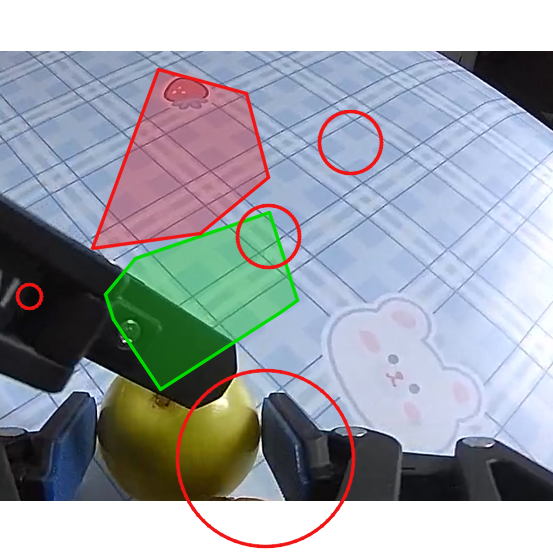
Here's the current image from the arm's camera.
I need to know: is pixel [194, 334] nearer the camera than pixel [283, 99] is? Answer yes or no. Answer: Yes
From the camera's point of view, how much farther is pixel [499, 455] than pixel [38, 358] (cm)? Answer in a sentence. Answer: Pixel [499, 455] is 2 centimeters farther back.
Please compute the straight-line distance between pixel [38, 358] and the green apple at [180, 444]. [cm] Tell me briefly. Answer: Straight line: 7 centimeters.
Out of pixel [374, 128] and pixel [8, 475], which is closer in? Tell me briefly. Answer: Should be pixel [8, 475].
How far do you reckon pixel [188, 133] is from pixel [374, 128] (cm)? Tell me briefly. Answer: Looks like 10 centimeters.
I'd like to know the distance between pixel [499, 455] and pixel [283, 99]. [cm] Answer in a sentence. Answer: I get 25 centimeters.
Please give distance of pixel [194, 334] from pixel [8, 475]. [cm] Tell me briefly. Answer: Somewhere around 5 centimeters.
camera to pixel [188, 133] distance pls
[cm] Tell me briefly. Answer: Roughly 28 centimeters from the viewpoint.
